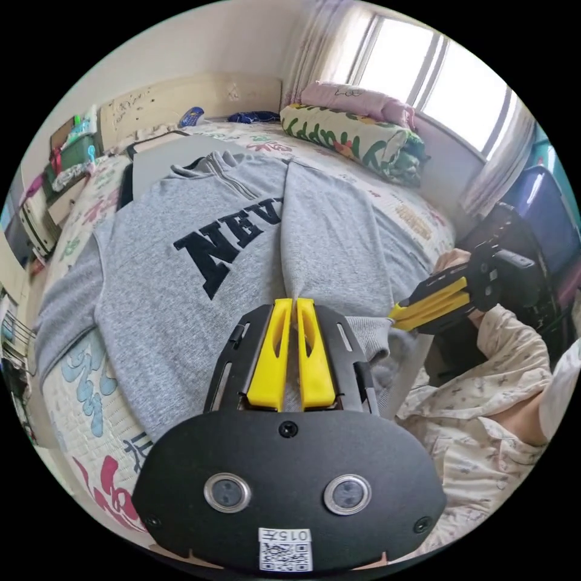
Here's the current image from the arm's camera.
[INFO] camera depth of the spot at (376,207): 58.5 centimetres
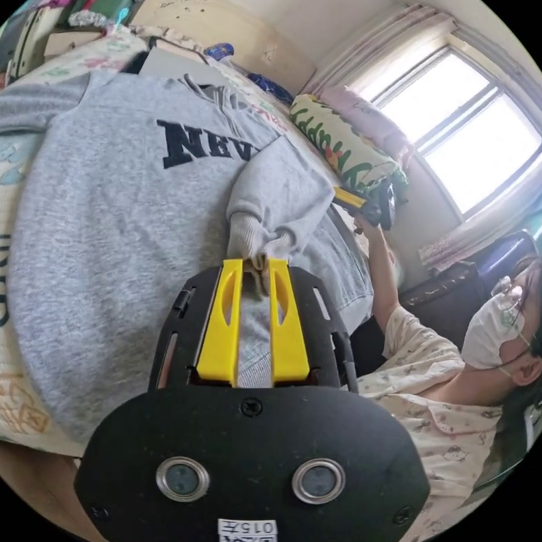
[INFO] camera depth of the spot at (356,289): 51.7 centimetres
